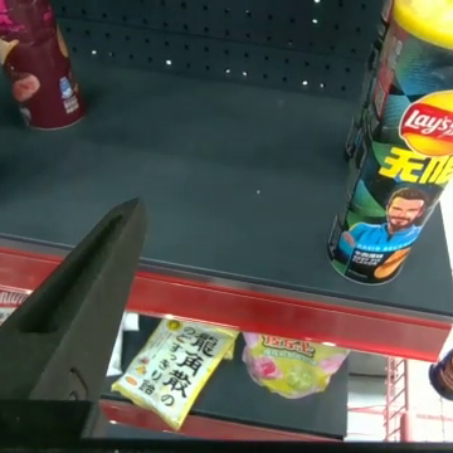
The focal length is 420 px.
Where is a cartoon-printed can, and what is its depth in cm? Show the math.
Location: (25, 35)
Endpoints: (4, 71), (66, 46)
Span in the image = √((66 - 4)² + (71 - 46)²) = 67 px
Actual span ≈ 5.9 cm
Distance from the camera = focal length × actual span / span in the image = 420 × 5.9 / 67 = 37.0 cm
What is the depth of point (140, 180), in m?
0.40
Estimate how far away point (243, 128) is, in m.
0.46
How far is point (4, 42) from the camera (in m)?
0.36
